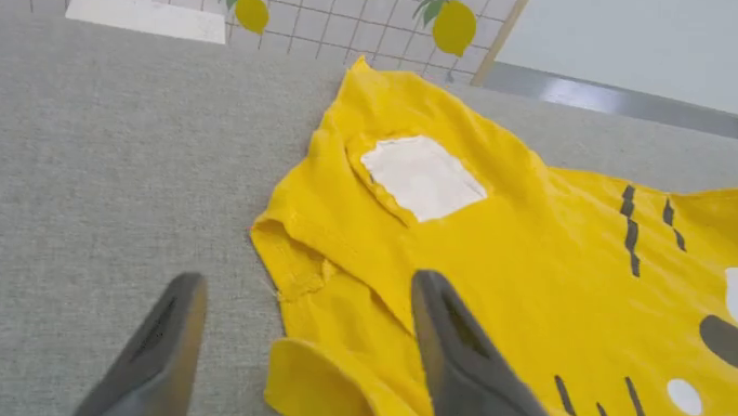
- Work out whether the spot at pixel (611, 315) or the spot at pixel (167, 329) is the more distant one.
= spot at pixel (611, 315)
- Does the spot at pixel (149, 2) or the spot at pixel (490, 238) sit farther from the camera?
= spot at pixel (149, 2)
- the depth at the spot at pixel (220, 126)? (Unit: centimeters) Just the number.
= 27.1
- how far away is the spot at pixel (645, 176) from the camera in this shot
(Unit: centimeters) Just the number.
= 39.5
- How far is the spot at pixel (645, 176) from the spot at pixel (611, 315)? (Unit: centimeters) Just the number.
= 16.9
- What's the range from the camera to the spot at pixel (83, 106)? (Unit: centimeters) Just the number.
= 24.7
